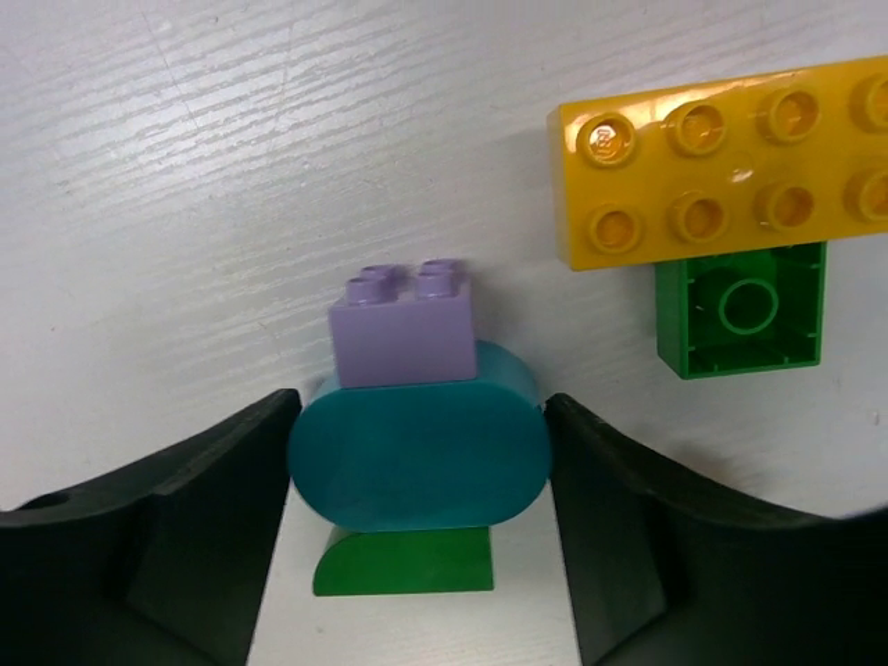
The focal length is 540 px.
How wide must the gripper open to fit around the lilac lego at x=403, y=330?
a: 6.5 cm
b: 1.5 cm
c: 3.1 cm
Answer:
c
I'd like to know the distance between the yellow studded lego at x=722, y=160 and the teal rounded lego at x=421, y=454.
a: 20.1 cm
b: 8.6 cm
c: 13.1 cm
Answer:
b
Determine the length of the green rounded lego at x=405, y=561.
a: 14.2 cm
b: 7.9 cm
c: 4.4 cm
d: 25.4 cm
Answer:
c
